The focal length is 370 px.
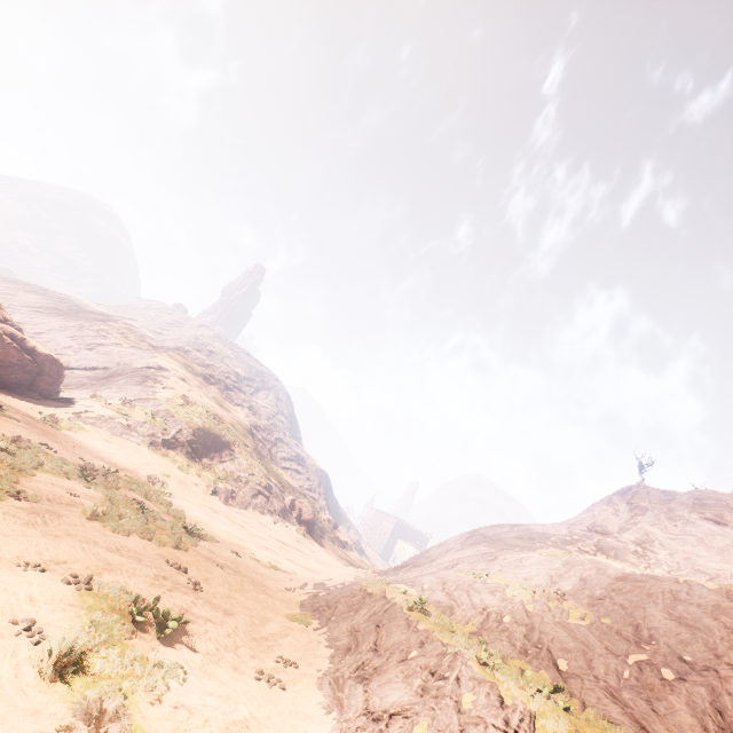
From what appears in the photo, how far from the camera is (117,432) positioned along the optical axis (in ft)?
86.0

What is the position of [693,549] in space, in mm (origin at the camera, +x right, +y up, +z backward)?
(24256, -13551, -27188)

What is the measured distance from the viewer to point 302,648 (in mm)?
10375

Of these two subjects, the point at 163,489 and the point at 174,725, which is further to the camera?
the point at 163,489

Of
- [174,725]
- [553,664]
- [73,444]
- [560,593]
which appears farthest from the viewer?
[73,444]

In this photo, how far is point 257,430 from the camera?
59406 mm

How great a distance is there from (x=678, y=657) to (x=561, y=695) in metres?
4.27

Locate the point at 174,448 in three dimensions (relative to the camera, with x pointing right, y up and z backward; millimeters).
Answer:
(-15859, -6769, -30297)

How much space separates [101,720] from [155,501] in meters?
15.5

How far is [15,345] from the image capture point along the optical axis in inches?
918

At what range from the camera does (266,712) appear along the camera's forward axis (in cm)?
708

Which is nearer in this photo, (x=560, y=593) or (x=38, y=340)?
(x=560, y=593)

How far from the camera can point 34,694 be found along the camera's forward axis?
4.75 meters

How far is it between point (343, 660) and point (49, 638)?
7.15 m

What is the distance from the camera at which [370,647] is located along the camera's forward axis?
10.6 meters

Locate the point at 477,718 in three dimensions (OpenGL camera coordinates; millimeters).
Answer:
(2103, -6700, -6973)

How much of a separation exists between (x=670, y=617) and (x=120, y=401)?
37463 mm

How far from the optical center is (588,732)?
702 cm

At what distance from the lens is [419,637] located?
10.4 m

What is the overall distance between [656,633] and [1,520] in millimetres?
18294

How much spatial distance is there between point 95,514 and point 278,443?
2109 inches

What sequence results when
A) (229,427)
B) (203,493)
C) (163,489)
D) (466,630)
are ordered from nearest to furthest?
1. (466,630)
2. (163,489)
3. (203,493)
4. (229,427)
